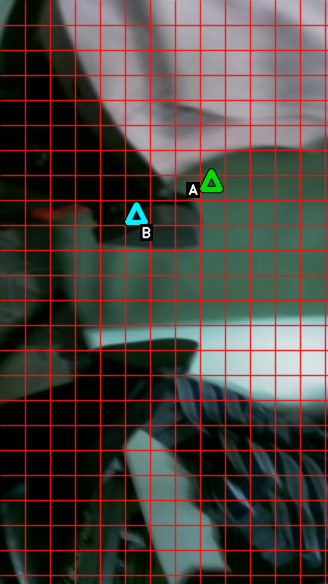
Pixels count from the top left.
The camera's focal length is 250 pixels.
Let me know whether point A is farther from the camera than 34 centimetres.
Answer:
No
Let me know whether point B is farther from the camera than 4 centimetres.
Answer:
Yes
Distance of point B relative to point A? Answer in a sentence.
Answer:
It comes to 15.8 centimetres.
